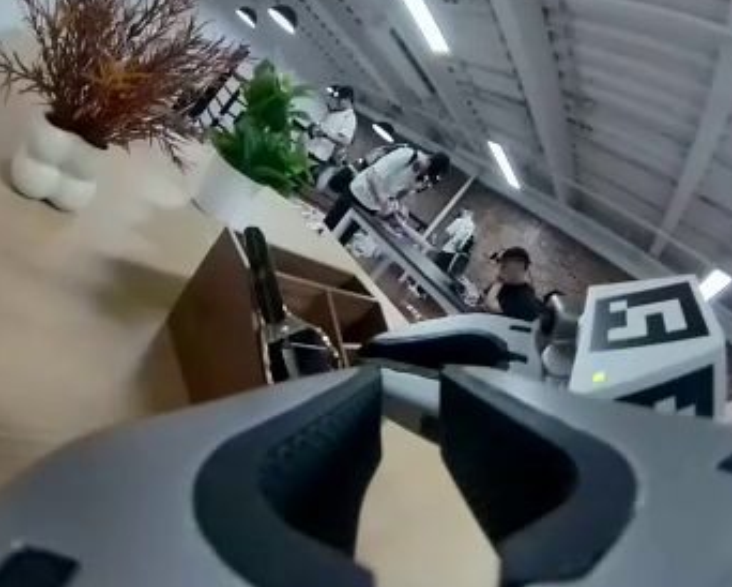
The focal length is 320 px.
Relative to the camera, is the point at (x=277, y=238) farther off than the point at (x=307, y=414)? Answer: Yes.
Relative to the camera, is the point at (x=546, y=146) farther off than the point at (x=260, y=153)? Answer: Yes.
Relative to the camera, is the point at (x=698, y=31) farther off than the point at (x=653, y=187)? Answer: No.
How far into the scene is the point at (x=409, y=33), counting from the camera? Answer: Approximately 300.5 cm.
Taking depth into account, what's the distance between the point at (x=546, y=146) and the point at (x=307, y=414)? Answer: Estimated: 378.0 cm.
